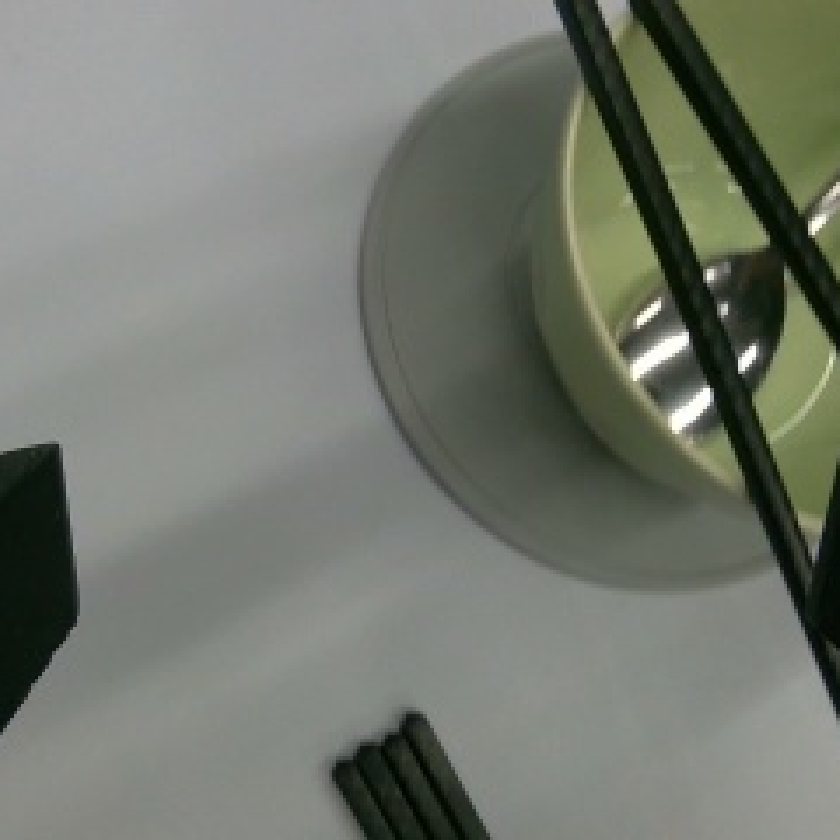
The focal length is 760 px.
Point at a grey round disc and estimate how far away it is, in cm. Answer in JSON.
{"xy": [505, 446], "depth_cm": 19.2}
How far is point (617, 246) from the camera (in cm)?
19.7
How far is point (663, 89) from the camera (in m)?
0.172
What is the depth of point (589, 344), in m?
0.137
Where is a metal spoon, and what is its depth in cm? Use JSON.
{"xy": [743, 274], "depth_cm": 17.7}
